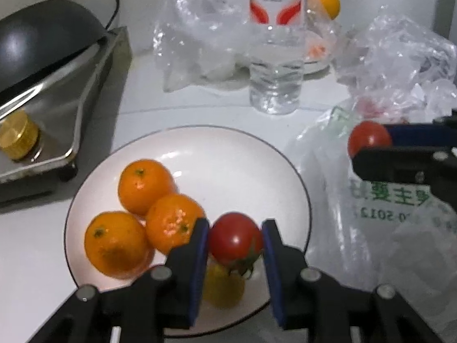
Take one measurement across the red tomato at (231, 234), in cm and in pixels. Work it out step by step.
True size: about 2.3 cm
Endpoints: (222, 214), (243, 260)
Size in the image = sqrt((243 - 222)^2 + (260 - 214)^2) = 51 px
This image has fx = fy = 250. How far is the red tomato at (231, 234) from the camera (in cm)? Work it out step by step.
Distance from the camera = focal length * true size / size in the image = 250 * 2.3 / 51 = 11.3 cm
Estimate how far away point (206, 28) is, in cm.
27.3
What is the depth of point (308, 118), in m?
0.29
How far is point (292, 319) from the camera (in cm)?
6.5
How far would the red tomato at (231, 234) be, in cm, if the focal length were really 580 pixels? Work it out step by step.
Distance from the camera = focal length * true size / size in the image = 580 * 2.3 / 51 = 26.2 cm
